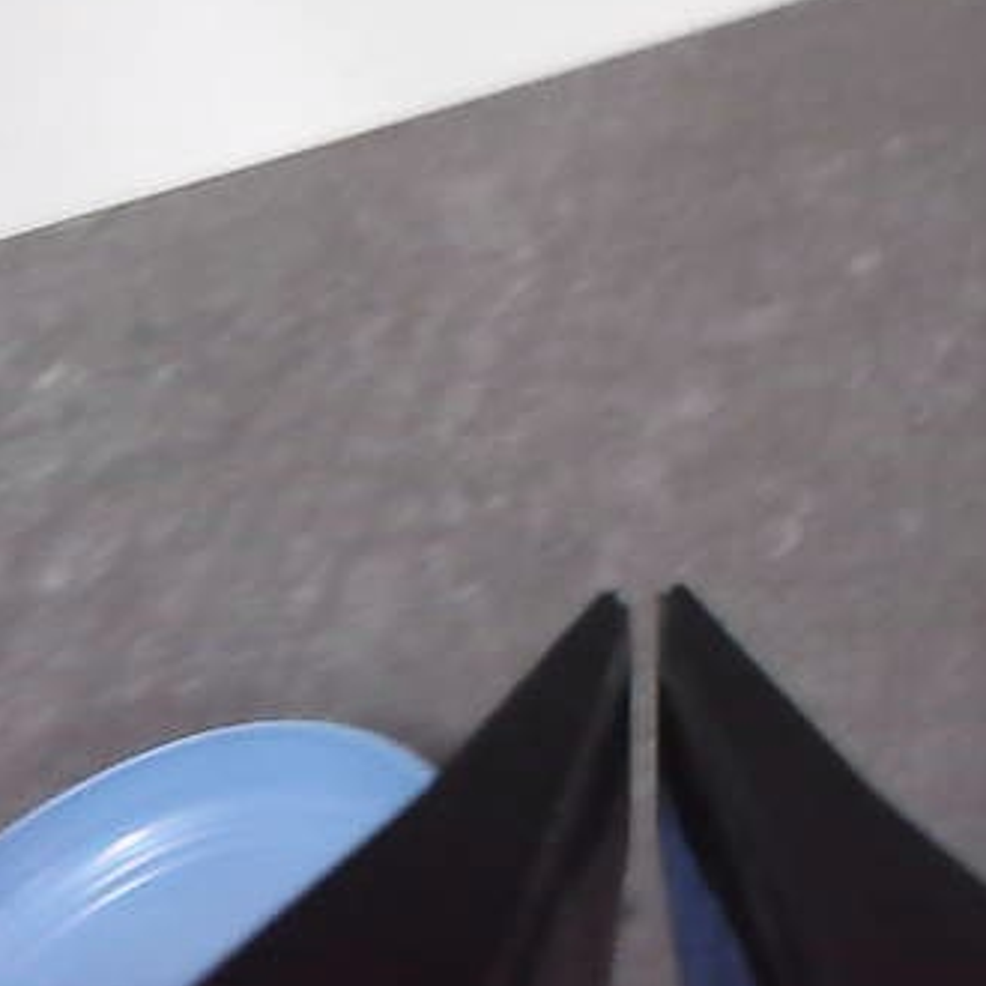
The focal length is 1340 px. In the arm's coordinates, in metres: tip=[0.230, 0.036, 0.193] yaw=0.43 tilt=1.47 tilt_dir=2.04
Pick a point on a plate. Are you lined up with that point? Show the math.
Plate: pixel (150, 870)
Where the gripper would land, going straight down: below the picture
Error right in the picture ~ -0.202 m
Error up in the picture ~ 0.153 m
Picture right, in the arm's axes = (cos(yaw), sin(yaw)) = (cos(0.43), sin(0.43)) = (0.909, 0.417)
Picture up, in the arm's axes = (-sin(yaw), cos(yaw)) = (-0.417, 0.909)
Move = error right * picture right + error up * picture up = -0.202 * (0.909, 0.417) + 0.153 * (-0.417, 0.909) = (-0.247, 0.055) m
Target = tip + move = (0.230, 0.036) + (-0.247, 0.055) = (-0.017, 0.091) m
Distance to move = sqrt((-0.247)**2 + 0.055**2) = 0.253 m
Lined up (within 0.02 m)? 0.253 >= 0.02, so no
